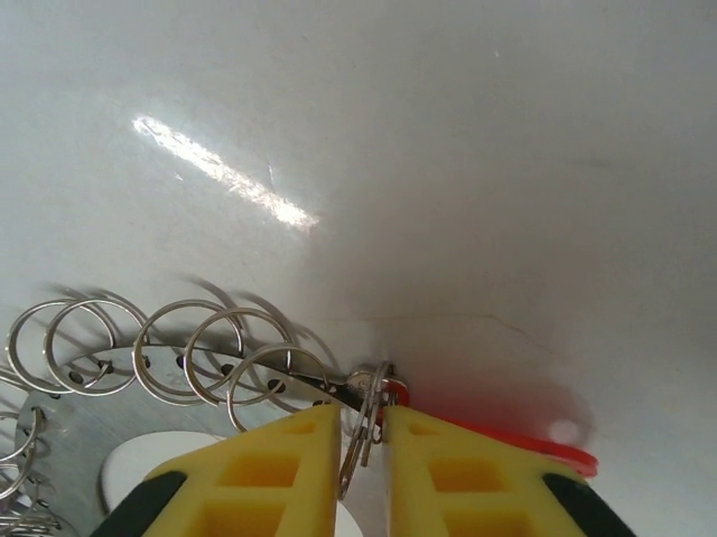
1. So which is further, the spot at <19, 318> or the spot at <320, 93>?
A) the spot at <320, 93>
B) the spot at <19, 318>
B
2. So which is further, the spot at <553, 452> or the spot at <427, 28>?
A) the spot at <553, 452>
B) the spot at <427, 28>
A
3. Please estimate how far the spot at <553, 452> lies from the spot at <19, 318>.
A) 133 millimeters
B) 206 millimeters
A
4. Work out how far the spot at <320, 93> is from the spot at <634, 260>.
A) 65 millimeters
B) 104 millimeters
A
